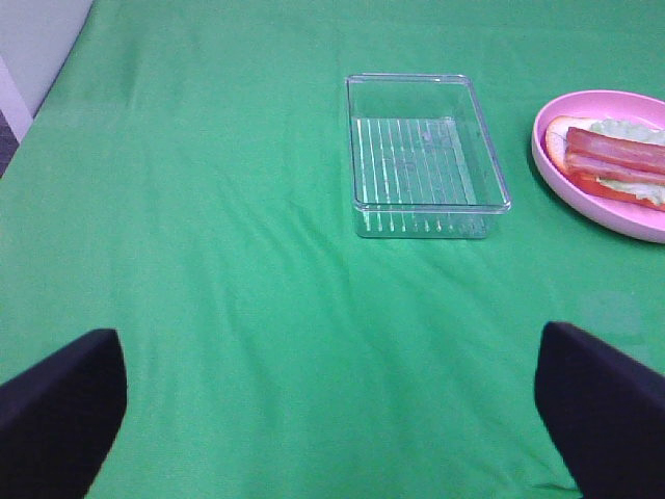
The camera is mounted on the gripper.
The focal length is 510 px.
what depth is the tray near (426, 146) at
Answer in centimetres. Depth: 55.3 centimetres.
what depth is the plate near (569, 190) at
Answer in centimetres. Depth: 48.2 centimetres.
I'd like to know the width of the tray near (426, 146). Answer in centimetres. Approximately 14.1 centimetres.
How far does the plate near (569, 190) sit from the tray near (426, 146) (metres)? 0.149 metres or so.
